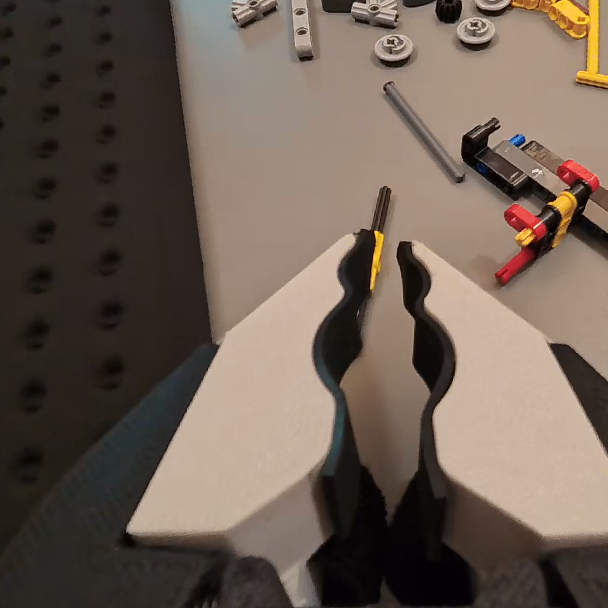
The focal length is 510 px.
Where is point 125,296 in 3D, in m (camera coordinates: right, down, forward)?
(-0.056, -0.003, 0.184)

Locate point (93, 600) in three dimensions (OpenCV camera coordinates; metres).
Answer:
(-0.022, 0.033, 0.063)

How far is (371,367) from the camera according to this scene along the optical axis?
173 mm

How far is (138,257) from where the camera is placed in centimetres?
19.2

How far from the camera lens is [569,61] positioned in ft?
0.721

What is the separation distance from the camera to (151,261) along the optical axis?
0.627ft

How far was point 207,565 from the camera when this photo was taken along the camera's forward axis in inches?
2.53

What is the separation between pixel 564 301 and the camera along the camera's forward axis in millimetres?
168

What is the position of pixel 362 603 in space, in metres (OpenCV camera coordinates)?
(0.018, 0.082, 0.141)

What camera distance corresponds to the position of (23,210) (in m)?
0.213

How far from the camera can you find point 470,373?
8.5 centimetres

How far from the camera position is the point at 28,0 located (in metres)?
0.283
